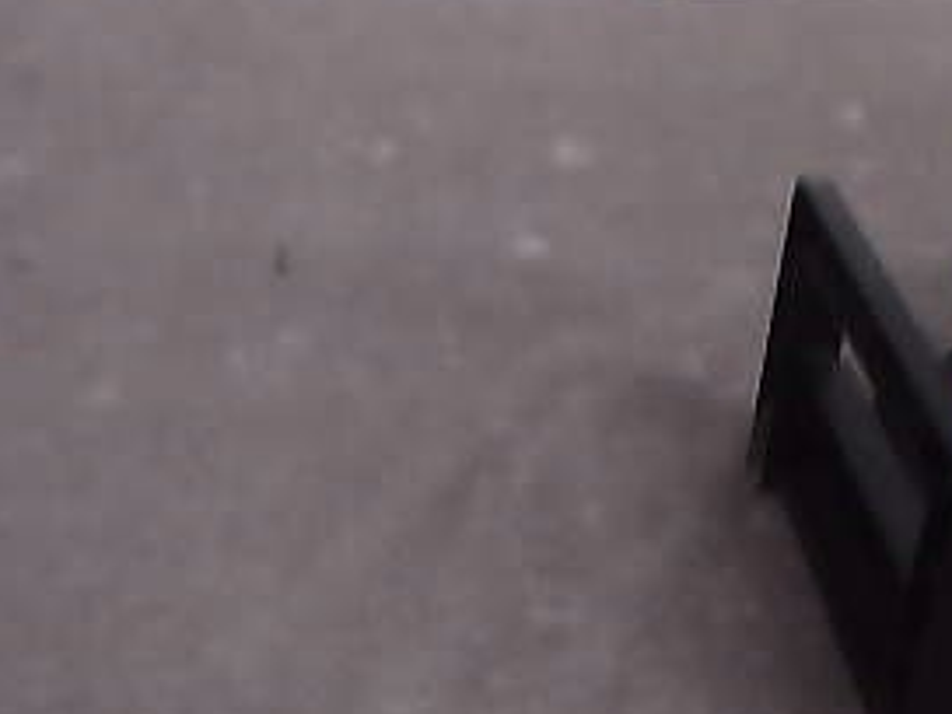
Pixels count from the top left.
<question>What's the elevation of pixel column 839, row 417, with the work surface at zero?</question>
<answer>It's 1.5 inches up.</answer>
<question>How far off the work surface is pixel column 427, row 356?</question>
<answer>Its height is 0.0 inches.</answer>
